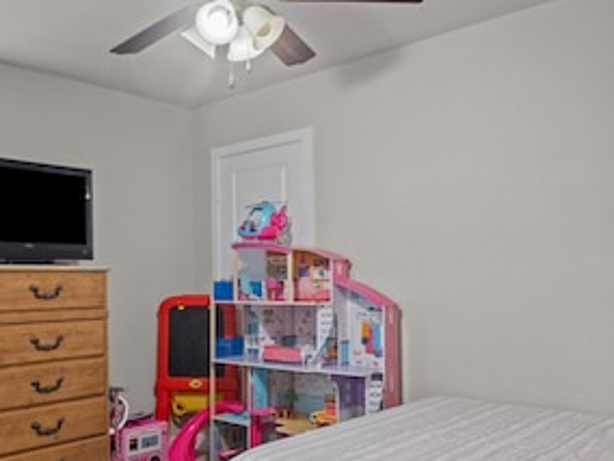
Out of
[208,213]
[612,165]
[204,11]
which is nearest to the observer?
[204,11]

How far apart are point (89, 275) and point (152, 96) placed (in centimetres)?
151

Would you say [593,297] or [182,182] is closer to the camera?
[593,297]

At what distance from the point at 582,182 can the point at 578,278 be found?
444mm

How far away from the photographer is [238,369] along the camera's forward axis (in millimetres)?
4203

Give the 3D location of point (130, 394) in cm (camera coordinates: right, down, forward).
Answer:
(-123, 115, 433)

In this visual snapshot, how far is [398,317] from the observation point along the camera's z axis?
3662mm

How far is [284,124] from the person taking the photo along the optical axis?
430 cm

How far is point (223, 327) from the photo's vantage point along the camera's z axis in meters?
4.21

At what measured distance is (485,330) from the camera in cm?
335

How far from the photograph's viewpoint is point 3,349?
127 inches

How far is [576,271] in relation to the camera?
310 cm

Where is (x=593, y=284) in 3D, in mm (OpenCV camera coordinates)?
(1320, 263, 3046)

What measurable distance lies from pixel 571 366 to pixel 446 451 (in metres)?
1.12

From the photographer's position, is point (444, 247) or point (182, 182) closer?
point (444, 247)

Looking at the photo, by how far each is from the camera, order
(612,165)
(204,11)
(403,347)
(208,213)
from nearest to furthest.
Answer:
(204,11) < (612,165) < (403,347) < (208,213)

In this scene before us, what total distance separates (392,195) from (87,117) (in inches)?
81.3

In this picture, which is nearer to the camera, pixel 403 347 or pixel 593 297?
pixel 593 297

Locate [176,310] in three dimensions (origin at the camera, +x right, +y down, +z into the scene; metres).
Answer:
(-0.90, 0.56, 4.33)

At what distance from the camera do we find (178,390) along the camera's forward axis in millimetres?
4214

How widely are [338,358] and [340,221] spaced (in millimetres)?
830

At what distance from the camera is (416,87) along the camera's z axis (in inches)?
146

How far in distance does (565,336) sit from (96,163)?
3.03 m
